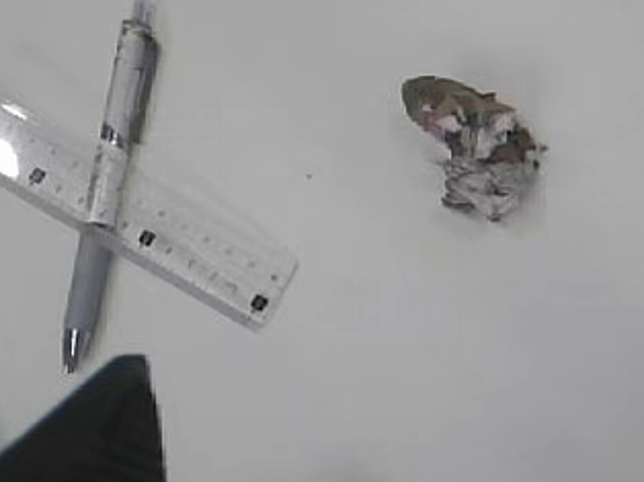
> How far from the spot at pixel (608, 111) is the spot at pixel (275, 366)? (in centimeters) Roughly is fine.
Approximately 15 cm.
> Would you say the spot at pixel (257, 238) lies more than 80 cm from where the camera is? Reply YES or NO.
NO
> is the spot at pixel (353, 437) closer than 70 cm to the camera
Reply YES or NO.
YES
